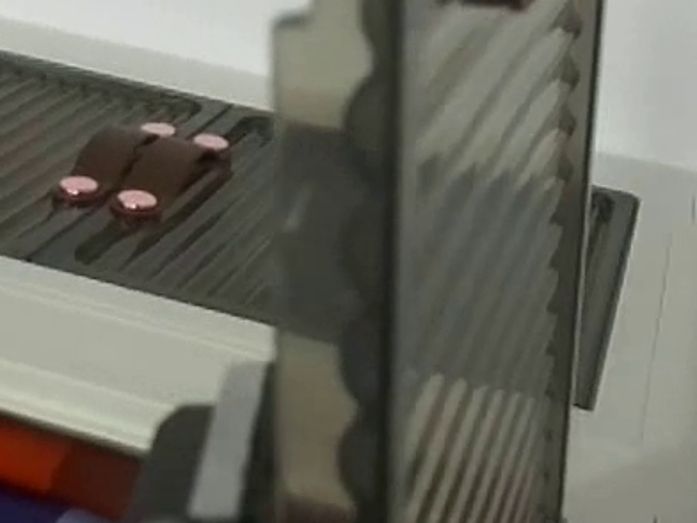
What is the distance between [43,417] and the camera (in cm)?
38.9

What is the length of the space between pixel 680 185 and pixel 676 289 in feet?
0.39

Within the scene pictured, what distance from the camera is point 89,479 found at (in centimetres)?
41.0

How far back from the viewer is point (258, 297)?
1.501 ft

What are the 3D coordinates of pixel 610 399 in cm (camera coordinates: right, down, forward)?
(8.5, 4.5, 42.1)

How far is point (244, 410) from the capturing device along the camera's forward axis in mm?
143

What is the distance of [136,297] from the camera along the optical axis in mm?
440

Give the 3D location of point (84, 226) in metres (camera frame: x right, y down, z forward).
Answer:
(-0.098, -0.013, 0.491)

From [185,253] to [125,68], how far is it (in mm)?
215

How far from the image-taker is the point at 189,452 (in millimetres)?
139

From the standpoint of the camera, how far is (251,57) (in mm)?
681

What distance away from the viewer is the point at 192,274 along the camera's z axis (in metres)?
0.47

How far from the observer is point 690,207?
595mm

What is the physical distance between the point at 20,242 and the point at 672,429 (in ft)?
0.77

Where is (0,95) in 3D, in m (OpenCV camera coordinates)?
(-0.160, -0.077, 0.610)
